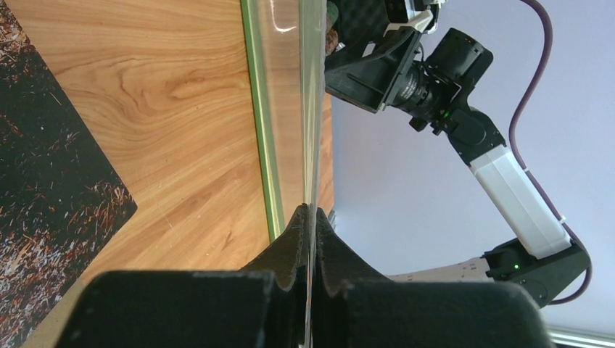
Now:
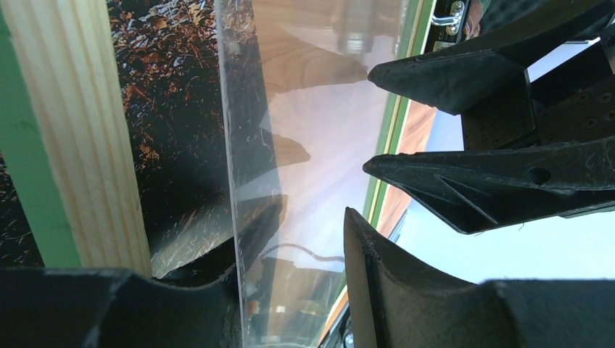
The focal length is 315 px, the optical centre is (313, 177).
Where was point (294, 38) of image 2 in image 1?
[95, 49]
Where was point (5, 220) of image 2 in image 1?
moved
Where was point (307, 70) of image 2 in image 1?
[126, 78]
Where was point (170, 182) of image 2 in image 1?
moved
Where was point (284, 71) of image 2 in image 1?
[93, 79]
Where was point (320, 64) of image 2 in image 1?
[143, 72]
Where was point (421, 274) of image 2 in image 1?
on the gripper
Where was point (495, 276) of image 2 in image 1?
[427, 248]
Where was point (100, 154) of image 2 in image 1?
out of view
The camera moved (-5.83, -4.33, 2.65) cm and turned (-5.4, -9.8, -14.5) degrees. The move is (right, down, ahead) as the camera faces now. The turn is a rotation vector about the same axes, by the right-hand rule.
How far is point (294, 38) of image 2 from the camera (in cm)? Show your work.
Match in image 1: (95, 49)
Lens distortion: small
With the camera's turn undone = (95, 49) rotated by (5.4, 9.8, 14.5) degrees = (198, -16)
Shift in x = 198 - 294 = -96 px
Pixels from centre = 198 - 313 = -115 px
Depth = (focal length * move right - pixels from centre * move ahead) / shift = (315 * (-5.83) - (-115) * 2.65) / (-96) = (-1836.45 - (-304.75)) / (-96) = -1531.7 / (-96) = 16.0 cm
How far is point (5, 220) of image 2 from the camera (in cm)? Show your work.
Match in image 1: it moved, so can't triangulate
Depth by eye ~ 6.7 cm
